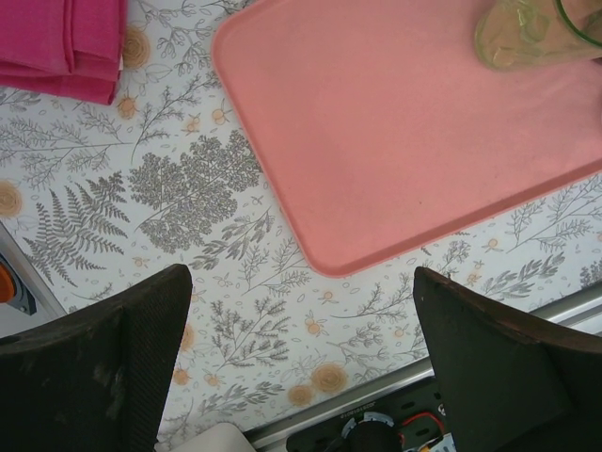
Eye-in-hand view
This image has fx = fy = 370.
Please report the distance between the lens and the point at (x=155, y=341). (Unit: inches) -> 4.5
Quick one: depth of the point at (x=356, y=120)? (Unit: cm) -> 35.1
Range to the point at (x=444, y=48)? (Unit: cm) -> 33.2
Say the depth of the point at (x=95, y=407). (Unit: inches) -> 3.2
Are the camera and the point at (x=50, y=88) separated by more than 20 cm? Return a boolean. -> True
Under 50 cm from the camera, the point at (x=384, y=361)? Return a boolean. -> True
